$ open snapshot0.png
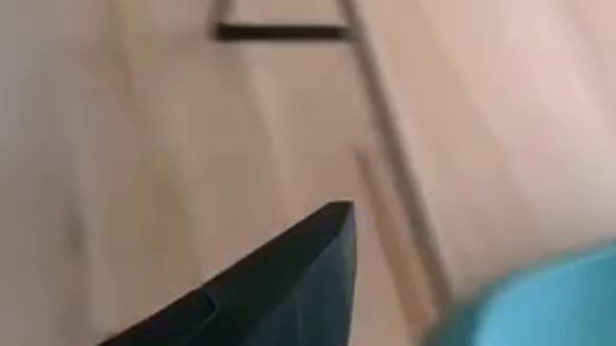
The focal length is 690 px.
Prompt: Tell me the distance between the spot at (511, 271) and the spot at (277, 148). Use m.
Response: 0.184 meters

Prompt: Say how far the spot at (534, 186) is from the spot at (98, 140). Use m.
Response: 0.207 meters

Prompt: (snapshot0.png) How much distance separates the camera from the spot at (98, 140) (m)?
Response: 0.339 meters

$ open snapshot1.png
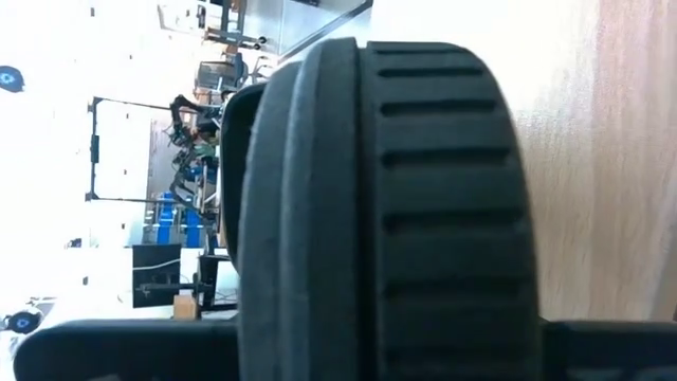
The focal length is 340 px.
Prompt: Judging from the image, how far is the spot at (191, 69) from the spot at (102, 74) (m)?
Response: 0.841 meters

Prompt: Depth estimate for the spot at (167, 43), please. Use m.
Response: 3.556 meters

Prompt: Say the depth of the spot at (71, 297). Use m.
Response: 3.419 meters

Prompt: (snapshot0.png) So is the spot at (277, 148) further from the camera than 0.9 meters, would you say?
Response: no

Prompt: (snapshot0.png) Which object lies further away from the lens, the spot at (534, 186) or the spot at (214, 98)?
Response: the spot at (214, 98)

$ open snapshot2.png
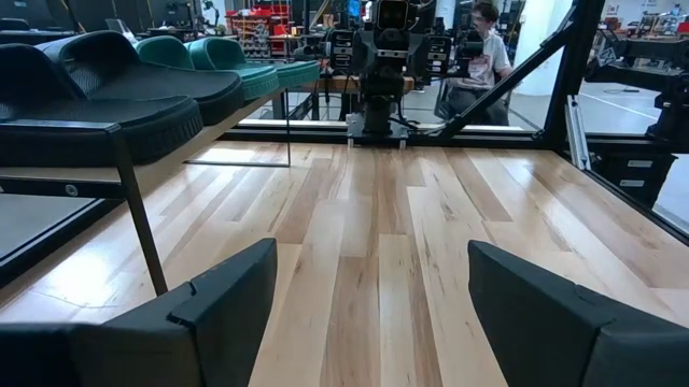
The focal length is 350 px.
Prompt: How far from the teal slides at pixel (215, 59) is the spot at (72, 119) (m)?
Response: 0.293 meters

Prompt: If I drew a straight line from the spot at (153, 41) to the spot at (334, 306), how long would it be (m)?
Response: 0.361 meters

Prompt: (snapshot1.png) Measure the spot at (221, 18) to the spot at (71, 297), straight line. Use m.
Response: 3.301 meters

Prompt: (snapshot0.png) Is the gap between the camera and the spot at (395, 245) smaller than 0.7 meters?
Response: yes

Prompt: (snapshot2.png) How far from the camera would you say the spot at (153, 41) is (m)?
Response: 0.399 meters

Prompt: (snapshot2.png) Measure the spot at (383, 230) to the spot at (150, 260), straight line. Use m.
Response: 0.275 meters

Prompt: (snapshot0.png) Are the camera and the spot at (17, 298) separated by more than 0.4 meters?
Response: no

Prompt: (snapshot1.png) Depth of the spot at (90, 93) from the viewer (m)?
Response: 3.355 meters

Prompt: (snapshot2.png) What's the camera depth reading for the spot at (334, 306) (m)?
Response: 0.325 meters

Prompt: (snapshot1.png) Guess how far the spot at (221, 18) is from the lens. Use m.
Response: 3.719 meters

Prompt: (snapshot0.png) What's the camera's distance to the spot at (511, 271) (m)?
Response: 0.204 meters

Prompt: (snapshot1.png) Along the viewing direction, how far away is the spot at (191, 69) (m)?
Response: 3.679 meters

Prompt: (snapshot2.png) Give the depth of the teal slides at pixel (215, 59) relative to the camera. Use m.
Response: 0.487 meters

